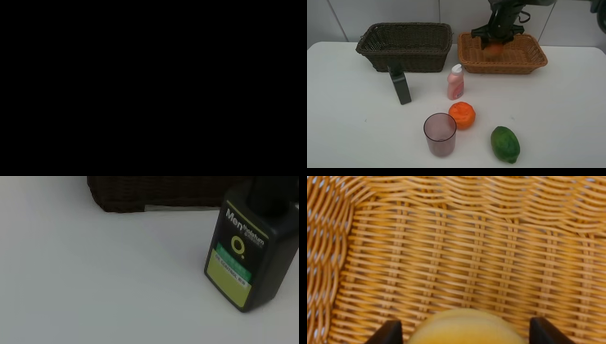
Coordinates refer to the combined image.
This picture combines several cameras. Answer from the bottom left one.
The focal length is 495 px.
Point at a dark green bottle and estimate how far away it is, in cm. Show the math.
Pixel: (254, 251)
Edge pixels: (219, 214), (297, 250)
Apparent span = √((297 - 219)² + (250 - 214)²) = 86 px
Physical span ≈ 6.5 cm
Depth = focal length · physical span / apparent span = 495 · 6.5 / 86 = 37.4 cm
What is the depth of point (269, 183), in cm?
35.1
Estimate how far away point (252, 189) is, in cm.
36.7
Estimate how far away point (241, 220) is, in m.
0.379
